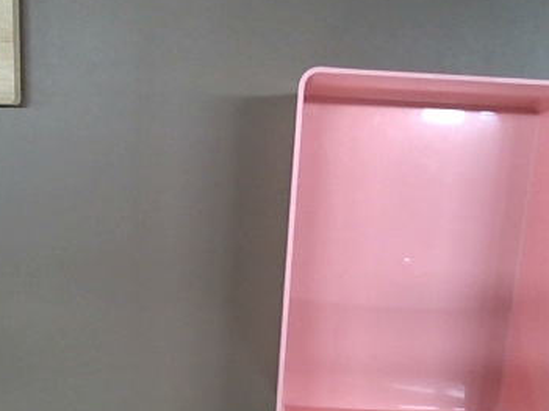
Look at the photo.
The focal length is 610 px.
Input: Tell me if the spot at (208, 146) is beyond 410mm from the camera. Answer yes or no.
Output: yes
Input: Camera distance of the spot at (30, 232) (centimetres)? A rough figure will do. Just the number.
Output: 56
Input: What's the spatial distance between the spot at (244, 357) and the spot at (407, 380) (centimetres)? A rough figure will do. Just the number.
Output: 16
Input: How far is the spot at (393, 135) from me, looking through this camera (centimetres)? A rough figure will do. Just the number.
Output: 57
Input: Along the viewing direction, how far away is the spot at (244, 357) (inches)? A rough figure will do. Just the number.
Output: 23
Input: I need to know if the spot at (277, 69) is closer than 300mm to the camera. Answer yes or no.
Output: no
